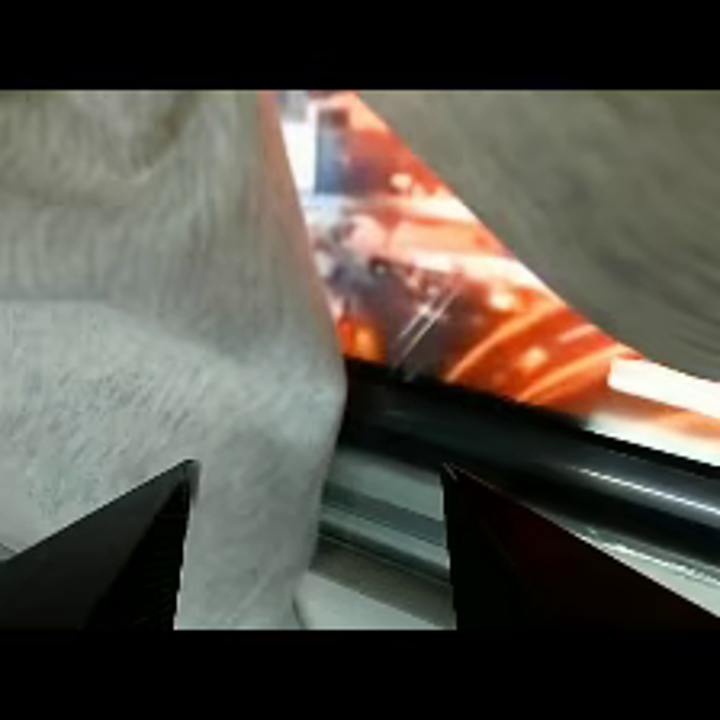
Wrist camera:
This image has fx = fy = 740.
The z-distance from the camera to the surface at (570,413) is 15.7 cm.
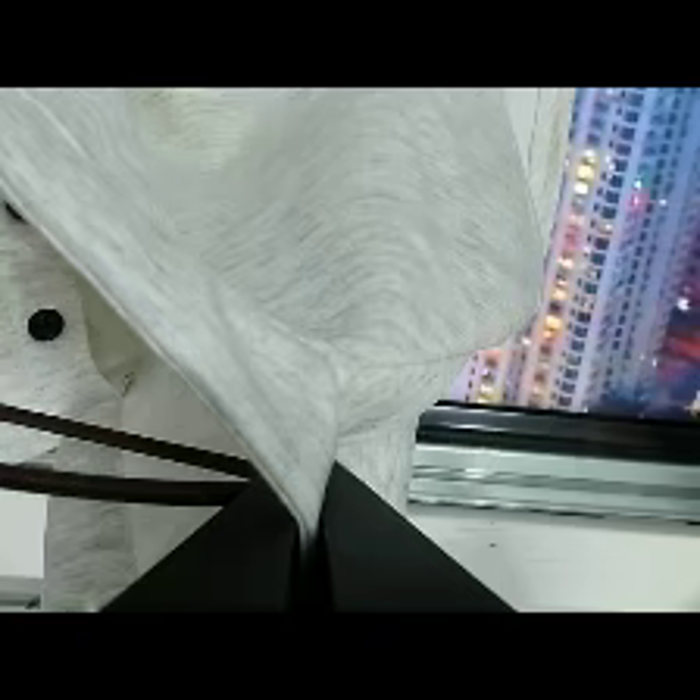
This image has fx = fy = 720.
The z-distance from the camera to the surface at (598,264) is 40.7 cm.
